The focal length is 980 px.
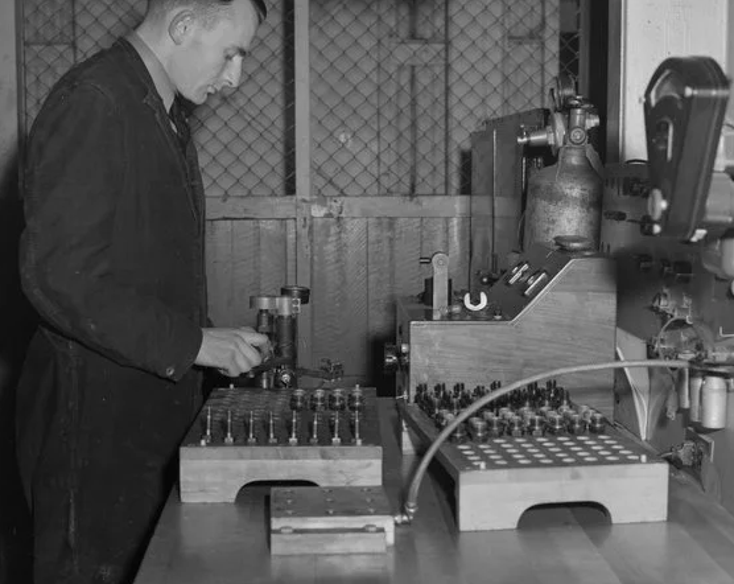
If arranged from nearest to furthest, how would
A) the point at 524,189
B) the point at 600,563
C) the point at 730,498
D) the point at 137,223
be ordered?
the point at 600,563 → the point at 730,498 → the point at 137,223 → the point at 524,189

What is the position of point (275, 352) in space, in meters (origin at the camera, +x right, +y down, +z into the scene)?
(-0.18, 0.12, 1.97)

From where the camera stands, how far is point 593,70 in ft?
12.7

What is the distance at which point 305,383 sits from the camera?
10.9ft

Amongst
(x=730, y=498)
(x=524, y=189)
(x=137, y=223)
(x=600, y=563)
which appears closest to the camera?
(x=600, y=563)

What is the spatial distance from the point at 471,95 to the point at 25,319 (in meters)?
2.04

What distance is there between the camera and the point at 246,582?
1020 millimetres

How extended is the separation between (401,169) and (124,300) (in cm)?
276

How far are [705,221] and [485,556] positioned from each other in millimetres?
432

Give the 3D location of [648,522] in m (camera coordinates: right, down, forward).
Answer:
(0.34, 0.28, 1.18)

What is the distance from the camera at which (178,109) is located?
190 centimetres

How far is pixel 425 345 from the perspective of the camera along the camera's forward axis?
167 cm

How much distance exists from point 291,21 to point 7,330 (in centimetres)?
171

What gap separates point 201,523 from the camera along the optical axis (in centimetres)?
119

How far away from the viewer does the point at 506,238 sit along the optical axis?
2.51 m

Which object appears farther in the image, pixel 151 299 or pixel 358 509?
pixel 151 299

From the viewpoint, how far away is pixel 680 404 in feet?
4.94

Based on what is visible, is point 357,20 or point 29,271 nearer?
point 29,271

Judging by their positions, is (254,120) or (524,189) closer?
(524,189)

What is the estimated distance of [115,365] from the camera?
165cm

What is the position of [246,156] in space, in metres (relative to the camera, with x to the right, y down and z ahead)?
(-0.51, -0.57, 4.15)

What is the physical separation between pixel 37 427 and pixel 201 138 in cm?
261

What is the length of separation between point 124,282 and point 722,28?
1217 millimetres
